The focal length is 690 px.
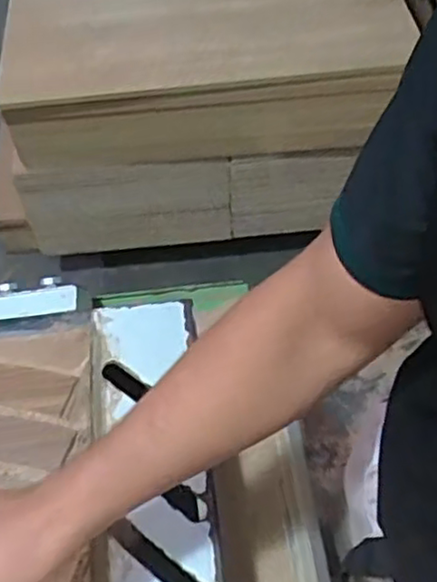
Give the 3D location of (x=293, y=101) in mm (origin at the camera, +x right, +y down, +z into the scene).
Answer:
(158, -401, 1437)

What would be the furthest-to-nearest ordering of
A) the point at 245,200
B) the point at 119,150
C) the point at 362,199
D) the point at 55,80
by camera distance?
the point at 245,200 > the point at 119,150 > the point at 55,80 > the point at 362,199

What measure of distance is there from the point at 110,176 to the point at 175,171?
0.151 metres

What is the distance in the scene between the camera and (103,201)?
1649mm

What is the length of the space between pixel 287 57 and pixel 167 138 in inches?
12.23

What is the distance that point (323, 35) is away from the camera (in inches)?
55.84

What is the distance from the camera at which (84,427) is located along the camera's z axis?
70.0cm

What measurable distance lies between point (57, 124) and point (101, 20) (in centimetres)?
26.9

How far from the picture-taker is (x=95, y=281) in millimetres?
1882

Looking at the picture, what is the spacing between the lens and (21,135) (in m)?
1.440

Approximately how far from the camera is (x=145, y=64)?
4.608 ft

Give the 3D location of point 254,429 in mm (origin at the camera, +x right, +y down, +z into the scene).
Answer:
(25, 96, 492)

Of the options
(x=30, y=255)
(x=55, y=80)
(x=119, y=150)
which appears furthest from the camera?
(x=30, y=255)

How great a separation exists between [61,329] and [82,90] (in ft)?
2.404

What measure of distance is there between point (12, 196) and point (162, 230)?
1.288 ft

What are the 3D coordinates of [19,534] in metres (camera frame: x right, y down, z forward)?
(-0.138, 0.168, 0.491)

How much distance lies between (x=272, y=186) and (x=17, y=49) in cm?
66.7

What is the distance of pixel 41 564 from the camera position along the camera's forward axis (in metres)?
0.485

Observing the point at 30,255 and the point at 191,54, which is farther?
the point at 30,255

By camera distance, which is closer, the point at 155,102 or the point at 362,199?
the point at 362,199

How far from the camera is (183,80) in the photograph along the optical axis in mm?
1370

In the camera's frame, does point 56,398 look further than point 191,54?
No

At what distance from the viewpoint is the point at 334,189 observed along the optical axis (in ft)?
5.496
